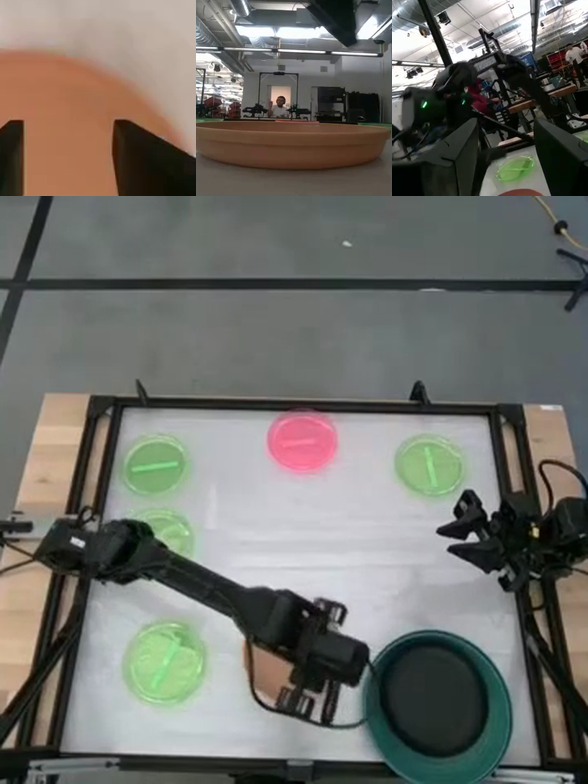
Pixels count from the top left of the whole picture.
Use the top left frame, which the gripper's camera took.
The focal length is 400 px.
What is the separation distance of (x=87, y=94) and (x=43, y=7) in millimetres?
51

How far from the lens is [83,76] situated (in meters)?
0.211

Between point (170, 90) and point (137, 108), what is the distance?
2.0cm

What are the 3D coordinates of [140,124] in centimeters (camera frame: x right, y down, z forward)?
(2.1, 1.3, 21.6)

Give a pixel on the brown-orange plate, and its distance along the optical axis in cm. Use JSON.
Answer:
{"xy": [1, 107], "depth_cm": 20.3}

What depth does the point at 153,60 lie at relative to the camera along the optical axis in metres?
0.217

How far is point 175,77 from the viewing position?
8.66 inches

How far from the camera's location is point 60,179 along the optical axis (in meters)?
0.214

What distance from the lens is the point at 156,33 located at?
216 mm

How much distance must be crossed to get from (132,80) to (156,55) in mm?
18

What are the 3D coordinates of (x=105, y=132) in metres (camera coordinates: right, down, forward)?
(0.003, 0.018, 0.216)

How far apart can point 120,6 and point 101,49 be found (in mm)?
25

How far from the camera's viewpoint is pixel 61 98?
21.0cm

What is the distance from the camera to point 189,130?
224mm

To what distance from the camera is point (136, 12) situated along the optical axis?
0.701 feet
